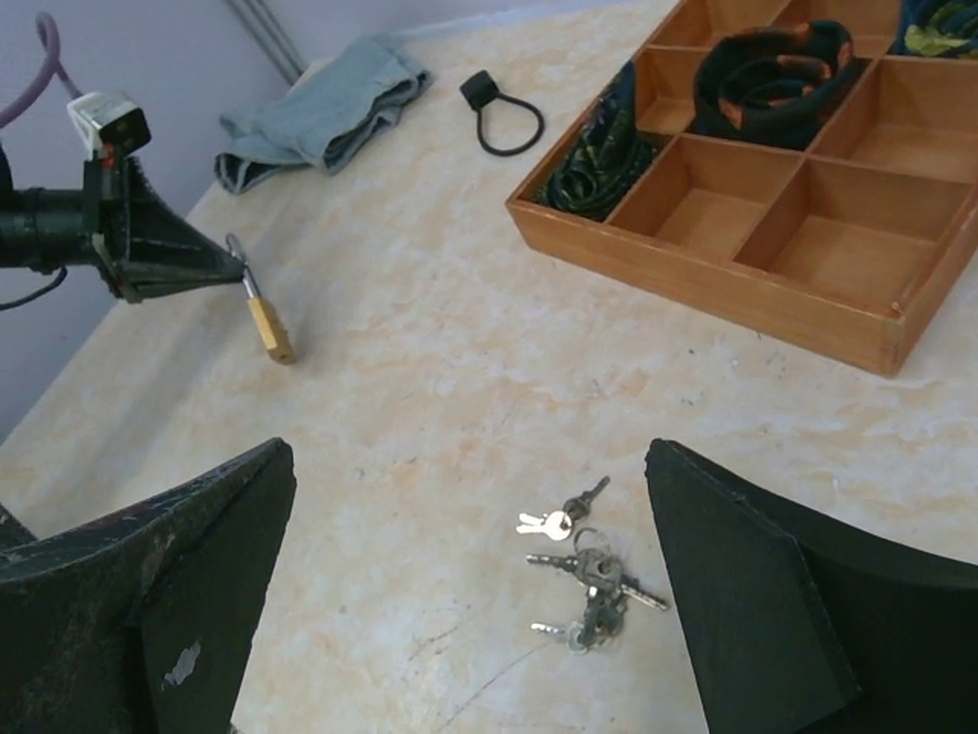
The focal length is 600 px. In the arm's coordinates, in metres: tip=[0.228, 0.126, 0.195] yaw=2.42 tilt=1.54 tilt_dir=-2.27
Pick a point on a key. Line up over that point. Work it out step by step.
Key: pixel (555, 526)
Where the gripper would land: (644, 632)
Gap right in the picture ≈ -0.039 m
Gap up in the picture ≈ 0.059 m
Picture right, in the arm's axes = (cos(yaw), sin(yaw)) = (cos(2.42), sin(2.42)) = (-0.751, 0.661)
Picture up, in the arm's axes = (-sin(yaw), cos(yaw)) = (-0.661, -0.751)
Move = gap right * picture right + gap up * picture up = -0.039 * (-0.751, 0.661) + 0.059 * (-0.661, -0.751) = (-0.010, -0.070) m
Goal = tip + move = (0.228, 0.126) + (-0.010, -0.070) = (0.218, 0.056) m
Length of the move = sqrt((-0.010)^2 + (-0.070)^2) = 0.071 m
Lined up before the move (within 0.02 m)? 0.071 >= 0.02, so no
